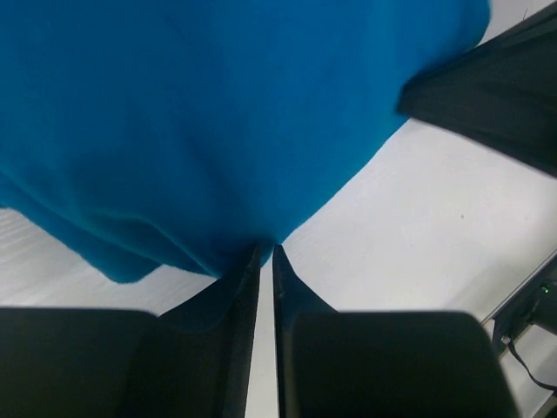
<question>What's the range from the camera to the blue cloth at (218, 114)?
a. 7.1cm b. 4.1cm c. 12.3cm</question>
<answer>c</answer>
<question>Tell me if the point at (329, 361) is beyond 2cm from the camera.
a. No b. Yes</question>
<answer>b</answer>
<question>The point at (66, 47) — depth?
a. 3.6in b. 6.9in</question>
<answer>a</answer>
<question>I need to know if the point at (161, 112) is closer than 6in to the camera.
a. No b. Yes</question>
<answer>b</answer>
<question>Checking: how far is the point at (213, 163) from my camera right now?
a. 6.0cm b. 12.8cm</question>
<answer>b</answer>
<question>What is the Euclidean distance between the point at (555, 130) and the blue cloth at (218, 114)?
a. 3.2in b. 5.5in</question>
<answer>b</answer>
